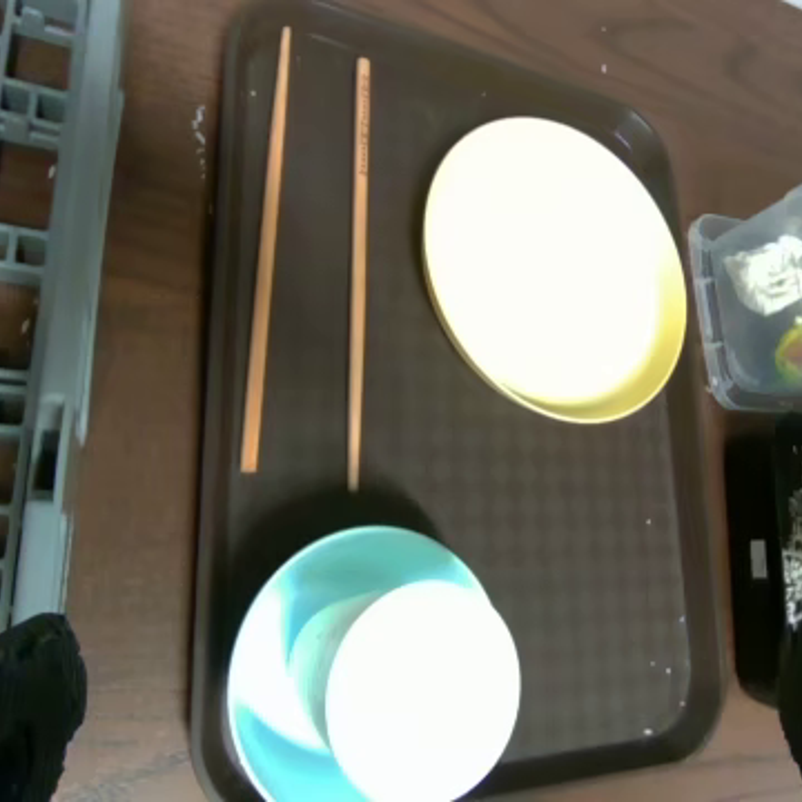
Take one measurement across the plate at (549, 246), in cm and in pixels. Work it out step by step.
Actual size ≈ 18.5 cm
Edges: (481, 128), (625, 415)
Size in the image = √((625 − 481)² + (415 − 128)²) = 321 px
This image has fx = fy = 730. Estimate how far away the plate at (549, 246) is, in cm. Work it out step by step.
Depth = focal length × actual size ÷ size in the image = 730 × 18.5 ÷ 321 = 42.1 cm
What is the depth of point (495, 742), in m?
0.265
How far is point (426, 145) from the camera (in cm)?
41.2
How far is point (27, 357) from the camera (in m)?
0.295
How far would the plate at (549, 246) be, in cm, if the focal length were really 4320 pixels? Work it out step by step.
Depth = focal length × actual size ÷ size in the image = 4320 × 18.5 ÷ 321 = 249.0 cm
